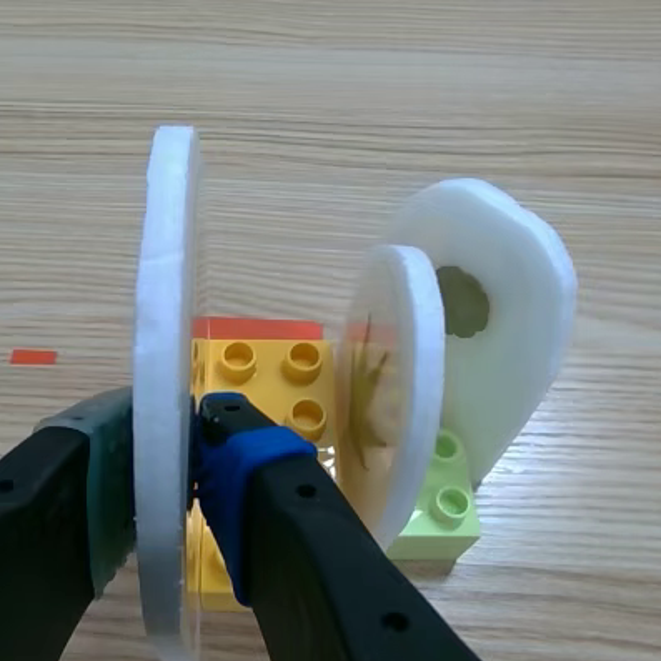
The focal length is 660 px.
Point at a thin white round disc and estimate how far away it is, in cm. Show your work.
Location: (390, 348)
Endpoints: (390, 247), (390, 543)
Size in pixels = 543 - 247 = 296 px
Real size ≈ 6.4 cm
Distance from the camera = focal length · real size / size in pixels = 660 · 6.4 / 296 = 14.3 cm
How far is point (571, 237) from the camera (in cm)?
25.3
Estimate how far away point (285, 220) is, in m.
0.255
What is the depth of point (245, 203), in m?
0.259
